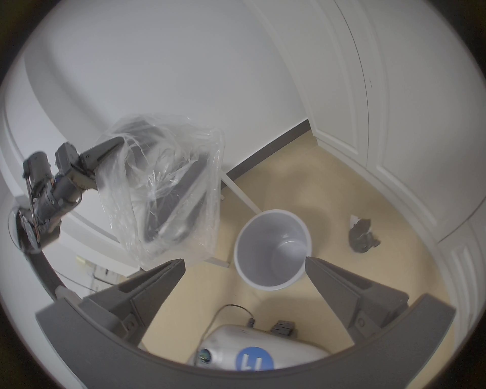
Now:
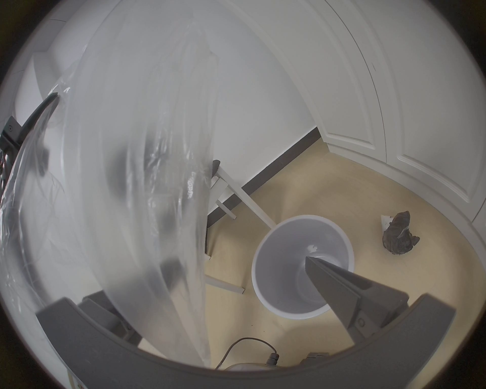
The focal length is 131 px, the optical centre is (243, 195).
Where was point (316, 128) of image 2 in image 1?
[307, 120]
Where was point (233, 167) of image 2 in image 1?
[223, 151]
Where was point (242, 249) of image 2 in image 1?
[229, 228]
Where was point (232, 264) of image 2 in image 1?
[219, 242]
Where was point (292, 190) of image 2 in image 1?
[278, 178]
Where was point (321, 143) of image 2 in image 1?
[311, 136]
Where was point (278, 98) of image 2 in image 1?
[274, 87]
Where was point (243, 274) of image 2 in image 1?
[228, 251]
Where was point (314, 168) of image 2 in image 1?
[300, 159]
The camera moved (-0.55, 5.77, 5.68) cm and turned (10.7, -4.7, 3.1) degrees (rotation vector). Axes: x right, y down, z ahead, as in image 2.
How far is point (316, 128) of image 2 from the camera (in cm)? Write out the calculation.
In image 1: (307, 120)
Lens distortion: too large to triangulate
Depth by eye ≈ 81.9 cm
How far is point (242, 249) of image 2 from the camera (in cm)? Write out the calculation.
In image 1: (229, 228)
Lens distortion: small
Corrected for the turn = (229, 228) rotated by (-10.7, 4.7, -3.1) degrees = (242, 256)
Parallax in y = 256 − 249 = 7 px, too small to triangulate
Depth by eye ≈ 68.9 cm
